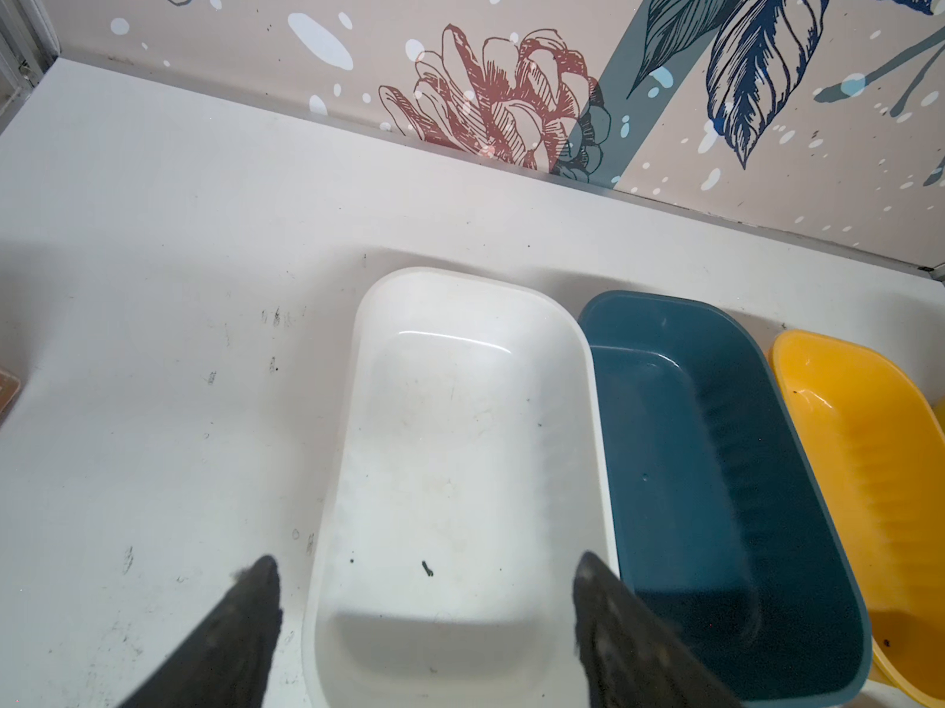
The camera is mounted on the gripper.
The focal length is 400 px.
Quick one: in the image, is the white oblong plastic box at (465,514) right of the dark teal plastic tub at (729,547) or left of it?
Answer: left
Does 60 mm of forward motion overshoot the white oblong plastic box at (465,514), in terms of where the gripper's fingertips end up? Reply YES or NO.
Answer: NO
